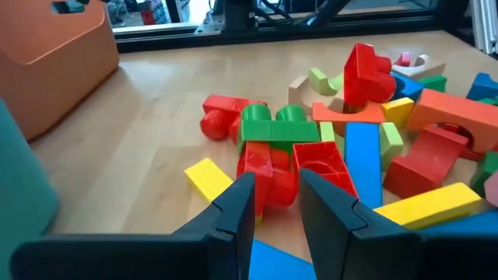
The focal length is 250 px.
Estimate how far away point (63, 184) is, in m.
0.23
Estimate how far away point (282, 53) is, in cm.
41.6
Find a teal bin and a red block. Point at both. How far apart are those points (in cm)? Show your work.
Teal bin: pixel (28, 195), depth ≈ 17.1 cm
Red block: pixel (417, 171), depth ≈ 16.5 cm
Gap across the image ≈ 26.2 cm
Depth gap = 17.1 − 16.5 = 0.6 cm
Straight-line distance = √(gap across the image² + depth gap²) = √(26.2² + 0.6²) = 26.2 cm
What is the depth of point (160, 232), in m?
0.18
